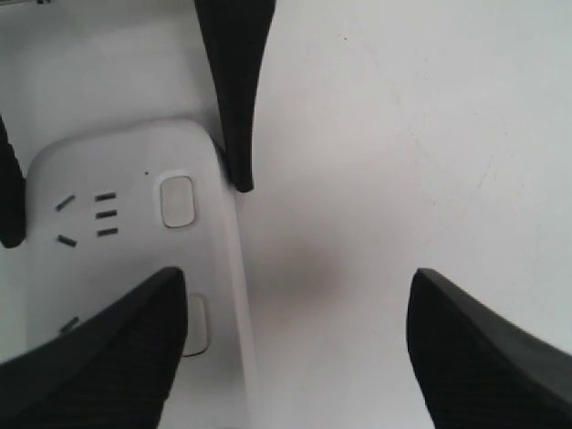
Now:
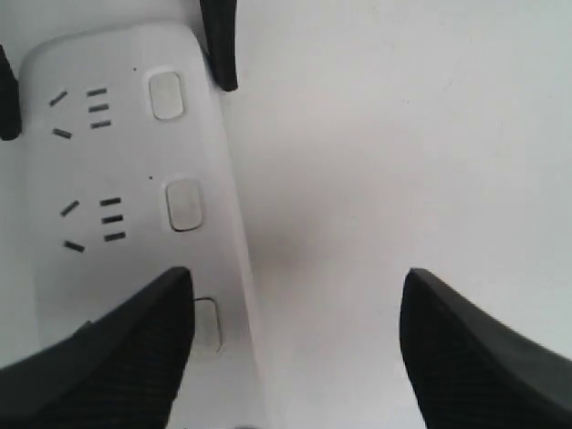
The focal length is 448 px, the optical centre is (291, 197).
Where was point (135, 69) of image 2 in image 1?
[147, 173]
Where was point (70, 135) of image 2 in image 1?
[75, 243]
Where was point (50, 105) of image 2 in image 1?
[56, 210]
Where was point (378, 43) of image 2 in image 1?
[401, 138]
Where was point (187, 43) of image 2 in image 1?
[201, 145]
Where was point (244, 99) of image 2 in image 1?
[259, 196]
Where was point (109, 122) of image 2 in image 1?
[116, 230]
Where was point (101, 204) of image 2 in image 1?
hidden
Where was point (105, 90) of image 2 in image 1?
[114, 195]
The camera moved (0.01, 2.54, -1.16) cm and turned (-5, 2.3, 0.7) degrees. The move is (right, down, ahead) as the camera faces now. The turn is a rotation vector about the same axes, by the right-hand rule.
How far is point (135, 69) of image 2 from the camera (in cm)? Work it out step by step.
Match in image 1: (147, 173)
Lens distortion: small
Without the rotation = (147, 173) rotated by (5, -2.3, -0.7) degrees = (125, 135)
Parallax in y = 135 - 69 = 66 px
Pixels from centre = 135 - 197 = -62 px
Depth = (focal length × move down - pixels from centre × move ahead) / parallax = (448 × 2.54 - (-62) × (-1.16)) / 66 = (1137.92 - 71.92) / 66 = 1066 / 66 = 16.2 cm
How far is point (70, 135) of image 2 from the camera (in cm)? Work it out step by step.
Match in image 1: (75, 243)
Lens distortion: small
Without the rotation = (75, 243) rotated by (5, -2.3, -0.7) degrees = (54, 207)
Parallax in y = 207 - 135 = 72 px
Pixels from centre = 207 - 197 = 10 px
Depth = (focal length × move down - pixels from centre × move ahead) / parallax = (448 × 2.54 - 10 × (-1.16)) / 72 = (1137.92 - (-11.6)) / 72 = 1149.52 / 72 = 16.0 cm
